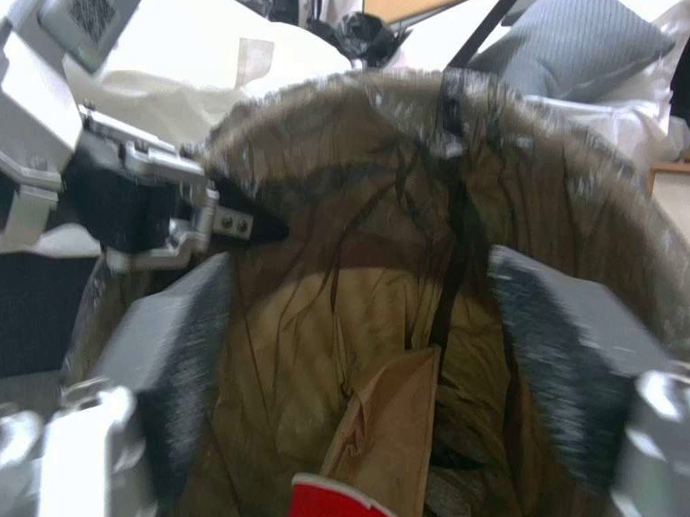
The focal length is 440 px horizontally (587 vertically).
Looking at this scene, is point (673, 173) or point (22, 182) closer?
point (22, 182)

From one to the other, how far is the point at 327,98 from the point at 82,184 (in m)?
0.120

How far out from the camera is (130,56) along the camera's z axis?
43.1cm

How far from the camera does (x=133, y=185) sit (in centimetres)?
16.9

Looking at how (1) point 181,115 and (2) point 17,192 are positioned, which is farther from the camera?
(1) point 181,115

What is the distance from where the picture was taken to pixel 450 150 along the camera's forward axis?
247mm

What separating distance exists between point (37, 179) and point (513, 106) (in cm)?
21.4

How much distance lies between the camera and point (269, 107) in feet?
0.714

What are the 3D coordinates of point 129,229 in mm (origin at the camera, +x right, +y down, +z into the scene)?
(-87, -9, 172)

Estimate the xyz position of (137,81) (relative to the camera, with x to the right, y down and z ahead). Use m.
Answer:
(-0.215, -0.137, 0.440)

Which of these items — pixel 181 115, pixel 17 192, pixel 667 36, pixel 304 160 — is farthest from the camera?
pixel 667 36

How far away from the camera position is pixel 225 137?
212 mm

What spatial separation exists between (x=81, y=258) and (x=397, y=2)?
79.42 inches

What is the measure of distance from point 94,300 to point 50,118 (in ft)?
0.182

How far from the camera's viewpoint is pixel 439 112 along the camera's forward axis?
23.9 centimetres

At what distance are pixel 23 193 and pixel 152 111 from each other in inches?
13.44

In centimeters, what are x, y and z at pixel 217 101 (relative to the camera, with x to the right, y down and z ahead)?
(-14.9, -13.6, 50.0)

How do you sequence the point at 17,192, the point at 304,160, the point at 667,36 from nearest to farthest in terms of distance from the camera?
the point at 17,192 < the point at 304,160 < the point at 667,36

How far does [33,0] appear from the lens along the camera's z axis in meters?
0.156

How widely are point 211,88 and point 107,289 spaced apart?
35.8 cm

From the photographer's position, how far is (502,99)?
22.7cm

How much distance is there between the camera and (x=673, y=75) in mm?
1105

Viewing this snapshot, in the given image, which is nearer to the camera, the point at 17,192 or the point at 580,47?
the point at 17,192
